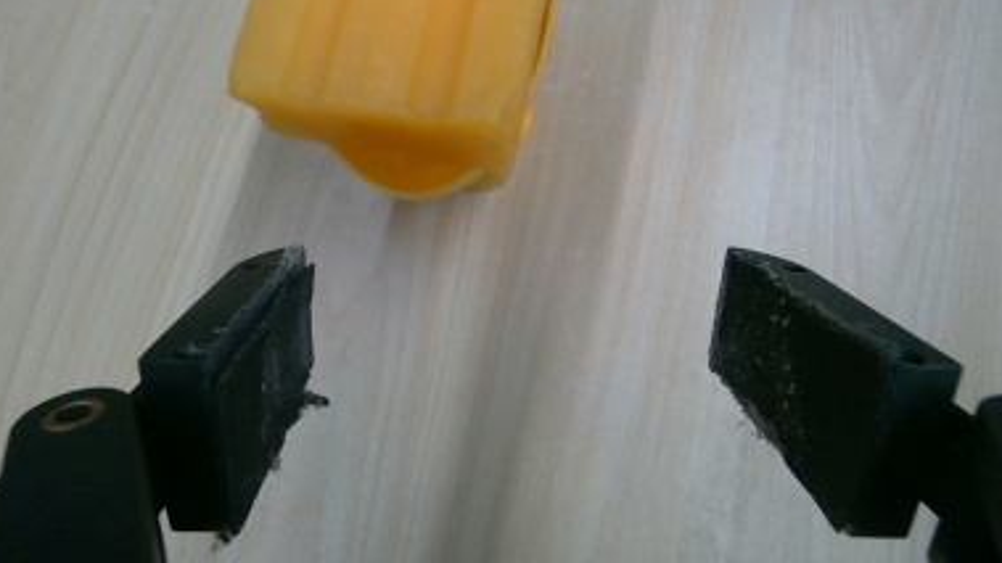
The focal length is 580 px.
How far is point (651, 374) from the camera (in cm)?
19.1
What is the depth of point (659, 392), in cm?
18.9
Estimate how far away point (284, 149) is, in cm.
22.6
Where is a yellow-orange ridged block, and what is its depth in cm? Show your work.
Position in the image: (395, 30)
Edges: (233, 63), (540, 63)
Span in pixels = 540 - 233 = 307 px
True span: about 7.3 cm
Distance from the camera = focal length * true span / span in pixels = 580 * 7.3 / 307 = 13.8 cm
